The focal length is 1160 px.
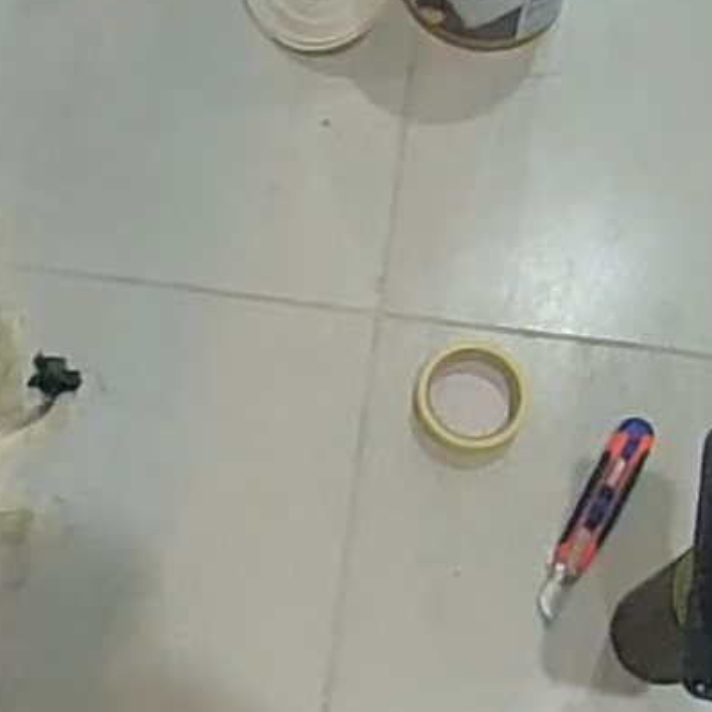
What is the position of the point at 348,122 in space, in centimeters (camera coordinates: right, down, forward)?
(-0.7, -21.9, 108.9)

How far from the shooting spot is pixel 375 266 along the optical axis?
3.449 ft

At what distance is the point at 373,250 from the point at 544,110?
223mm

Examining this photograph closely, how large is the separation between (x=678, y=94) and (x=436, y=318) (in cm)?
31.7

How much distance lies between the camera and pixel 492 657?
0.951 m

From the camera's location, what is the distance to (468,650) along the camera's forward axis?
3.130 ft

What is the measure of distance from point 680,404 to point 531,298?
162mm

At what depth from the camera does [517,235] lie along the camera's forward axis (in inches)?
43.06

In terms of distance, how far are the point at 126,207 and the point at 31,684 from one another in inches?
16.17

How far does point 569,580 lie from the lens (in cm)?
96.0

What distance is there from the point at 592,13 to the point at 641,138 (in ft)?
0.428

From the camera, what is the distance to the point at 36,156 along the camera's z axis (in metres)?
1.078

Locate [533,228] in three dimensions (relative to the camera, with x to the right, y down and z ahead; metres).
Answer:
(0.169, -0.121, 1.099)

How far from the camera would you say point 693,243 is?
3.490 ft

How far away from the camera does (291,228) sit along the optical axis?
105.3 centimetres

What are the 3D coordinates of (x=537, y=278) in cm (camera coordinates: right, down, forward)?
(16.8, -7.1, 106.9)

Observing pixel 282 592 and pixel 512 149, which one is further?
pixel 512 149

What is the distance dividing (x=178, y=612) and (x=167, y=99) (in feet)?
1.518

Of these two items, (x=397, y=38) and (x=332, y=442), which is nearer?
(x=332, y=442)

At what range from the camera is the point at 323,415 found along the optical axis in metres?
1.003

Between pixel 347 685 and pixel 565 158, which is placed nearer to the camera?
pixel 347 685
